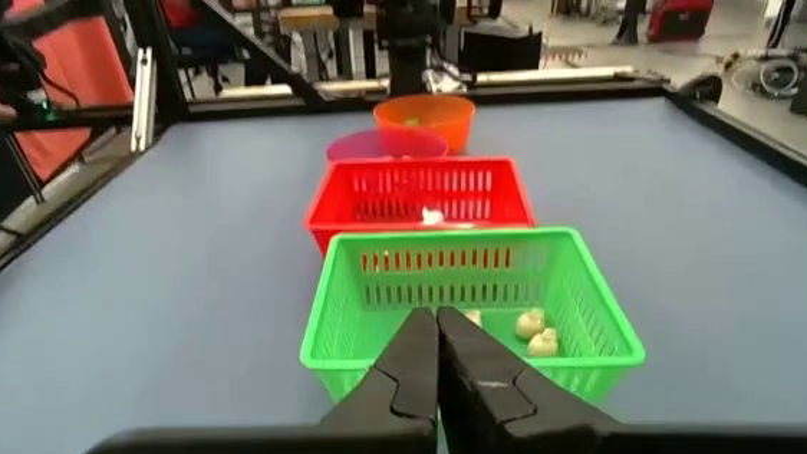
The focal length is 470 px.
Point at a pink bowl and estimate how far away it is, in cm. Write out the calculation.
Pixel: (412, 142)
Edge pixels: (327, 146), (443, 141)
Size in the image = √((443 − 327)² + (146 − 141)²) = 116 px
Actual size ≈ 11.6 cm
Distance from the camera = focal length × actual size / size in the image = 470 × 11.6 / 116 = 47.0 cm
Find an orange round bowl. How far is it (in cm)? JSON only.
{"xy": [425, 105], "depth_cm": 58.0}
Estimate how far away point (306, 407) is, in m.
0.254
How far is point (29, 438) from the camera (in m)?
0.246
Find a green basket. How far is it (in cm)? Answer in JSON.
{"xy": [501, 272], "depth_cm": 29.5}
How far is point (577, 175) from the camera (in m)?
0.468
